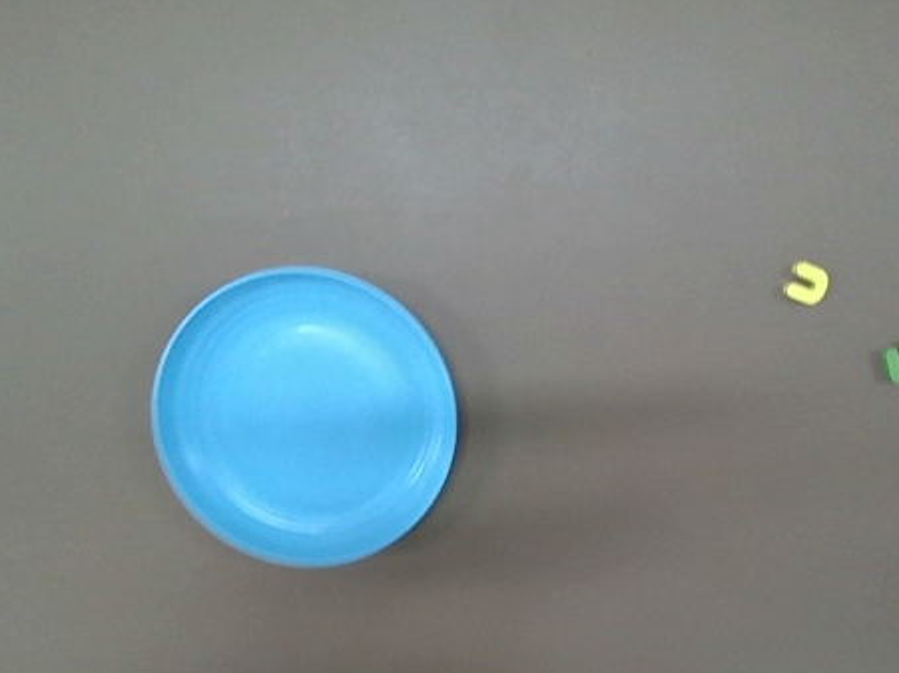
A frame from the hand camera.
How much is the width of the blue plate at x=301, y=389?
19.7 cm

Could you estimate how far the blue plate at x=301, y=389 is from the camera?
51.2 cm

